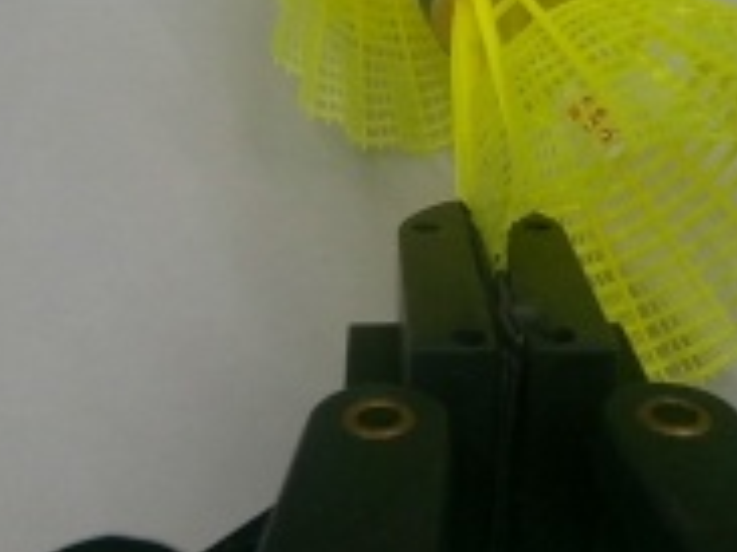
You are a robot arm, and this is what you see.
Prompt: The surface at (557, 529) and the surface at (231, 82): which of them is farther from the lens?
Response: the surface at (231, 82)

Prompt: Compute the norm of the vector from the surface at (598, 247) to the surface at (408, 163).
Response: 1.5 inches

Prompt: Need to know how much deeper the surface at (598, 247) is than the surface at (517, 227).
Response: 1.2 inches

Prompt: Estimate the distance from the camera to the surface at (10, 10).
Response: 6.4 inches

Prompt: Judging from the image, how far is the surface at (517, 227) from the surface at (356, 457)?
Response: 1.6 inches

